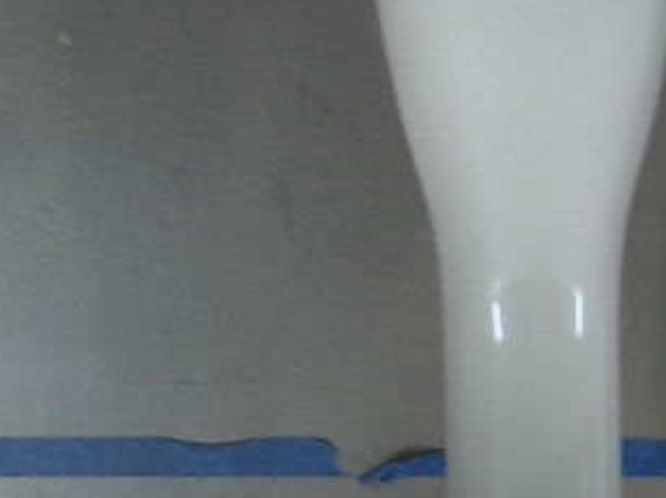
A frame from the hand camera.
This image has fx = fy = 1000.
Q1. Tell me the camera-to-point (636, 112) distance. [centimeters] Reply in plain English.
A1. About 12.4 centimeters from the camera.

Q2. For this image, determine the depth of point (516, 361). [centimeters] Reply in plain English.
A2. I'd estimate 12.4 centimeters.

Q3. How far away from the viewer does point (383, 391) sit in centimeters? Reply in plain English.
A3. Approximately 22.2 centimeters.

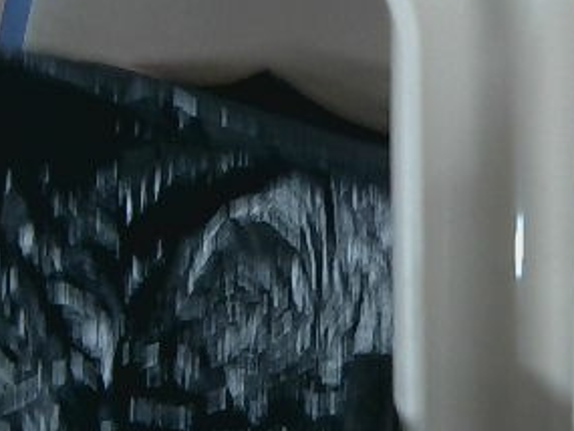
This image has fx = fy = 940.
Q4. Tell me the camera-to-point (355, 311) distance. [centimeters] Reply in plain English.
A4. About 34.0 centimeters from the camera.

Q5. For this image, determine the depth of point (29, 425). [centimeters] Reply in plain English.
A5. I'd estimate 35.1 centimeters.

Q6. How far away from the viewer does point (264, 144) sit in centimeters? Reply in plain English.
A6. Approximately 32.1 centimeters.

